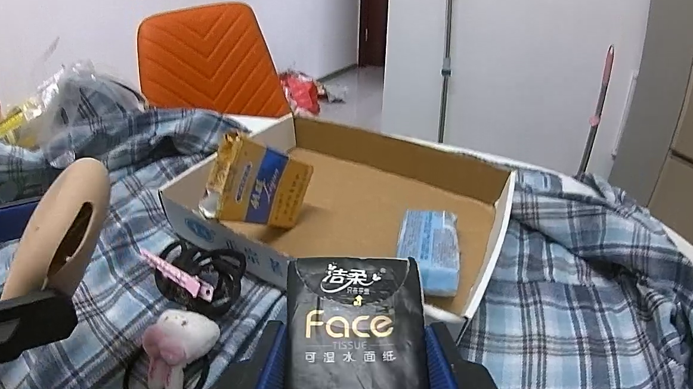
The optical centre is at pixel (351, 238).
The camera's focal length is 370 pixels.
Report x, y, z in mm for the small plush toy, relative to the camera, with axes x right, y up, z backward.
(-90, -54, -175)

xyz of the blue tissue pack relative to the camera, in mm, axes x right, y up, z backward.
(53, 3, -252)

